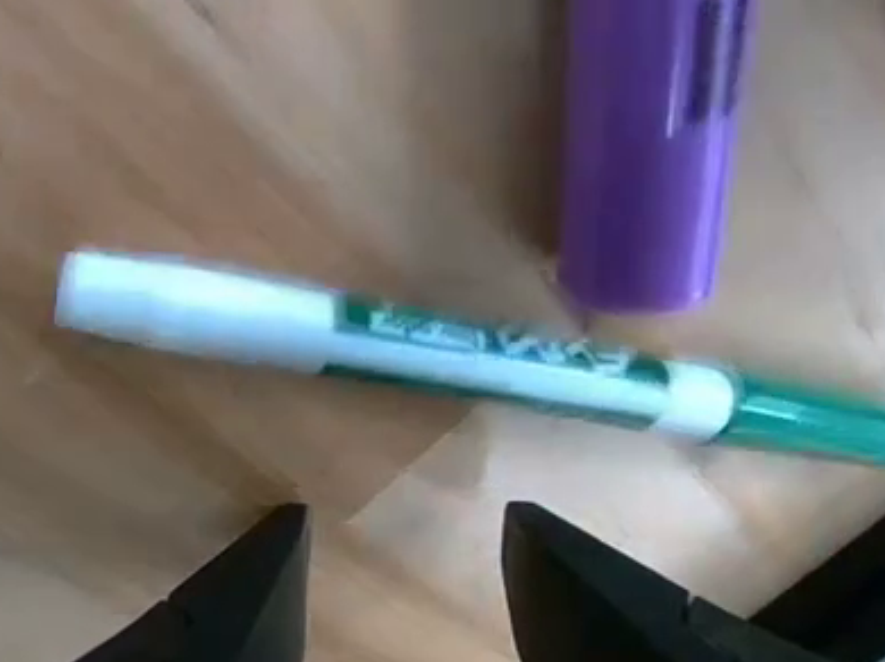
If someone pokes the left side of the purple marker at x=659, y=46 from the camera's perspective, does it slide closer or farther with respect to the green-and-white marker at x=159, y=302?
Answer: Farther.
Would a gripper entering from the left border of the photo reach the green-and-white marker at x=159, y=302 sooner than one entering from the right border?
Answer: Yes.
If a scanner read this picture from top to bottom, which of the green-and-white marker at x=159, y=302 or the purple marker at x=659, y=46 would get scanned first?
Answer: The purple marker.
